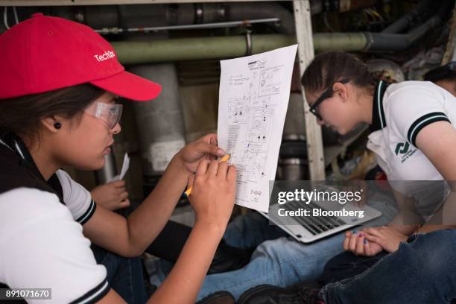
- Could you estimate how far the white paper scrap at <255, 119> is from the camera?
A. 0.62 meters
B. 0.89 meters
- B
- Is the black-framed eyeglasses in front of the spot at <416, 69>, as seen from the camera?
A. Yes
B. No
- A
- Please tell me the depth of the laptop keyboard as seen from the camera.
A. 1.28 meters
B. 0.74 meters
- A
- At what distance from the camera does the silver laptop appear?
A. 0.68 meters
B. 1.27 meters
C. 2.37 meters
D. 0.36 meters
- B
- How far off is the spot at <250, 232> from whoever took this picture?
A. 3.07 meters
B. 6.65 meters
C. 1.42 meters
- C
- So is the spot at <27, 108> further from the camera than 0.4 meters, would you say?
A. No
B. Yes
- B
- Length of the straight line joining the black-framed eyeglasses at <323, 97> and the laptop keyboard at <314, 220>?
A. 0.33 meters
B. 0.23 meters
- A
